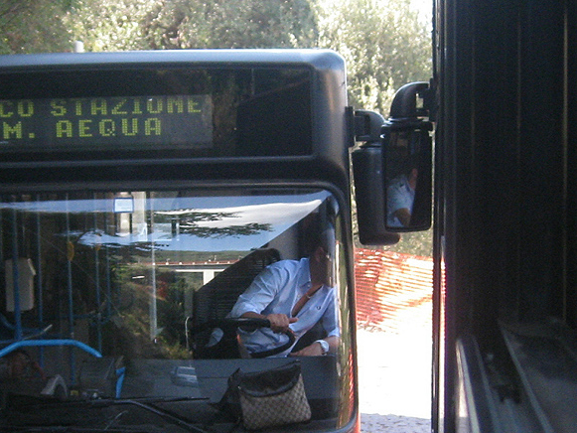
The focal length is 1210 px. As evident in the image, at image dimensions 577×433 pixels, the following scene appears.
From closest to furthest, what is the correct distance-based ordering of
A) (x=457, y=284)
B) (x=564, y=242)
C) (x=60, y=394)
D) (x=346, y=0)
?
1. (x=564, y=242)
2. (x=457, y=284)
3. (x=60, y=394)
4. (x=346, y=0)

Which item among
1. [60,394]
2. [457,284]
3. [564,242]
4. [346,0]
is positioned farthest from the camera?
[346,0]

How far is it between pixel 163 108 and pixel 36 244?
841 mm

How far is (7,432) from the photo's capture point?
523 cm

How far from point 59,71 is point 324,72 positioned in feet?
3.95

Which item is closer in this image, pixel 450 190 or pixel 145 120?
pixel 450 190

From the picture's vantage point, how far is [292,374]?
535 centimetres

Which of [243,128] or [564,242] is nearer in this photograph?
[564,242]

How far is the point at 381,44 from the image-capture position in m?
29.0

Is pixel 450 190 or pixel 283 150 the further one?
pixel 283 150

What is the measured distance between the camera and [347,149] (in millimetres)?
5577

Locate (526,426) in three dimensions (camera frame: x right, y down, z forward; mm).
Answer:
(198, 175, 1010)

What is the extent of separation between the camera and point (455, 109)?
77.1 inches

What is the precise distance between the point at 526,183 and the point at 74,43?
561cm

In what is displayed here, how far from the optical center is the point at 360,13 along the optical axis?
28788 millimetres

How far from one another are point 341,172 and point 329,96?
13.5 inches

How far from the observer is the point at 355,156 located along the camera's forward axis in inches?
217

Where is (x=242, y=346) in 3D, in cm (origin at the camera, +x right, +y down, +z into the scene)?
(-20, 58, 540)

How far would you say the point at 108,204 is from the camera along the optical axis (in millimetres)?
5450

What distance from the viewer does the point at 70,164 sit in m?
5.46

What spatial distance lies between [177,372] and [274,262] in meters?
0.66

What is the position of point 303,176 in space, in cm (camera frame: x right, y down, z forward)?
(6, -18, 545)

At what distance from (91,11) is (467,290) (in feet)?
49.1
